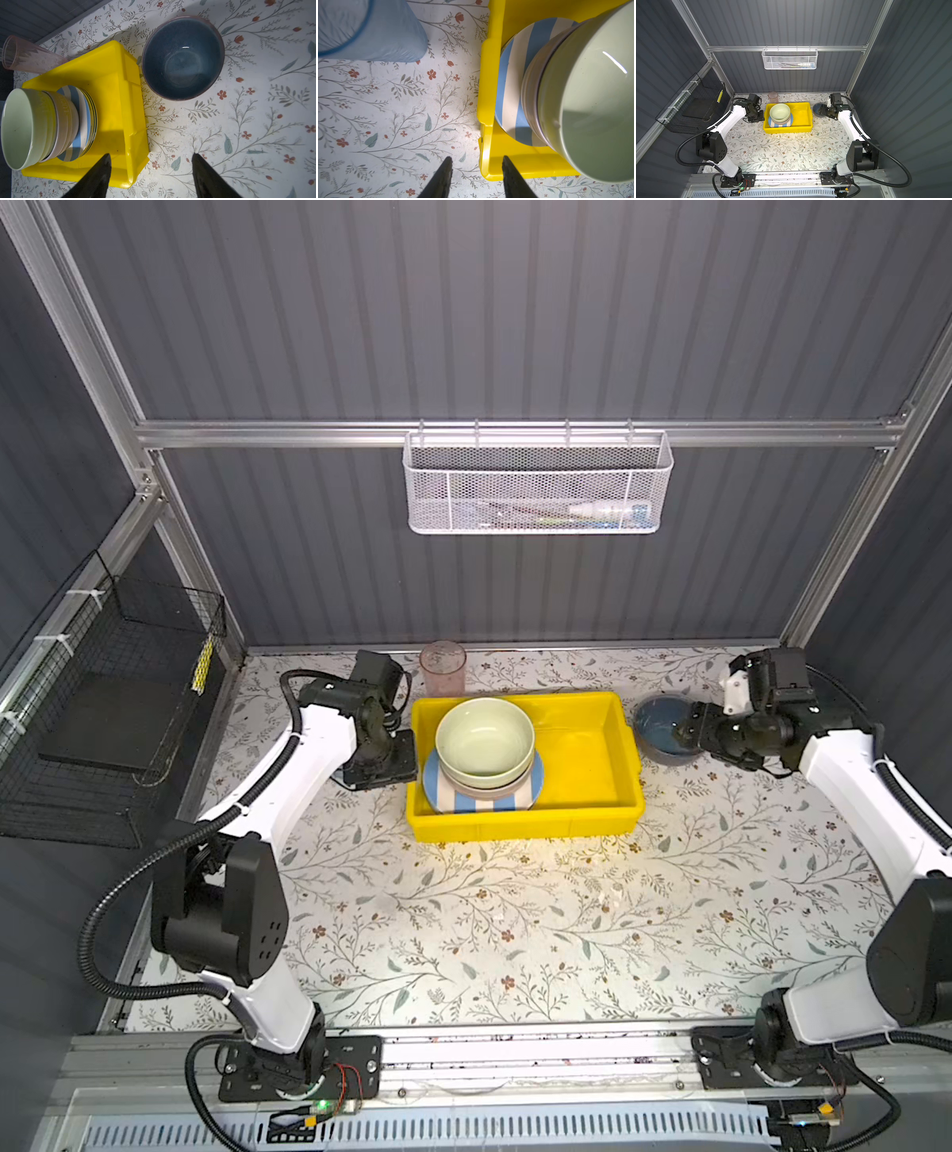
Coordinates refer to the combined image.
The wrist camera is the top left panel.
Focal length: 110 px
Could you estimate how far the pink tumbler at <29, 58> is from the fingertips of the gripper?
40.8 cm in a straight line.
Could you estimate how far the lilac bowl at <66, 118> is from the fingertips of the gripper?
25.0 cm in a straight line.
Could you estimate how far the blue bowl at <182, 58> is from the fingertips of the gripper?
21.8 cm in a straight line.
